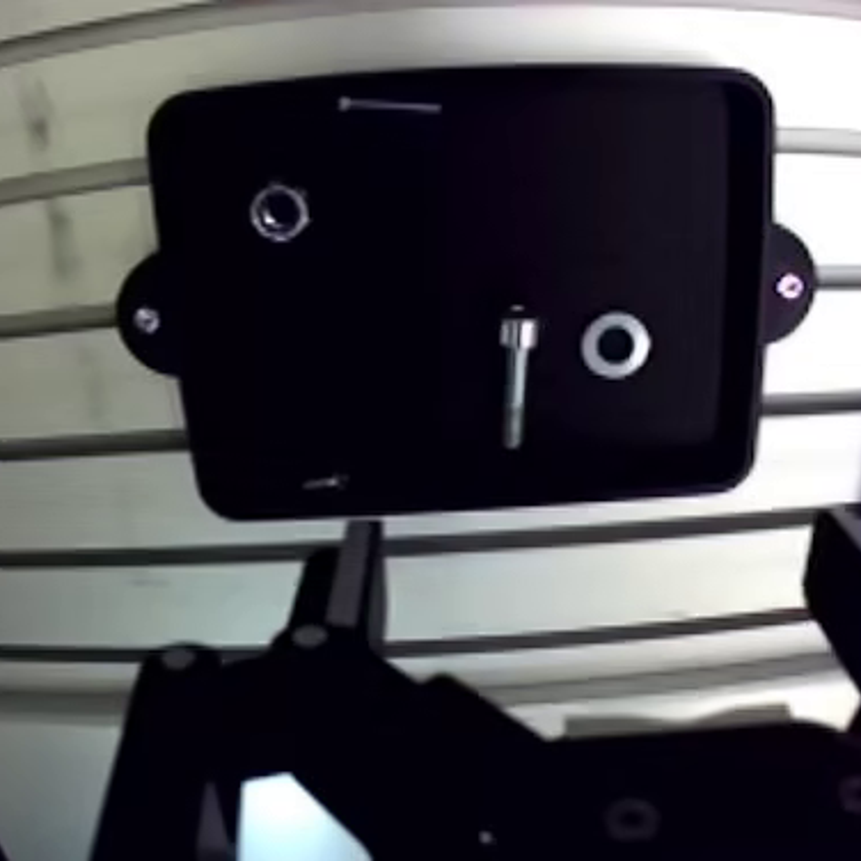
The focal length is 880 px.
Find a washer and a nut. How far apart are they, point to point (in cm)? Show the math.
Washer: pixel (612, 346), depth ≈ 29.9 cm
Nut: pixel (278, 214), depth ≈ 27.3 cm
Offset across the image ≈ 11.8 cm
Depth offset = 29.9 − 27.3 = 2.6 cm
Distance = √(offset across the image² + depth offset²) = √(11.8² + 2.6²) = 12.1 cm
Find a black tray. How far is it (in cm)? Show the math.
Location: (397, 275)
Edge pixels: (443, 70), (487, 510)
Apparent size = √((487 − 443)² + (510 − 70)²) = 442 px
Actual size ≈ 15.1 cm
Depth = focal length × actual size / apparent size = 880 × 15.1 / 442 = 30.1 cm
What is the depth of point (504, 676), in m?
0.365
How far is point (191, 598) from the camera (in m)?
0.345
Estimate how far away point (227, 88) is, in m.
0.251
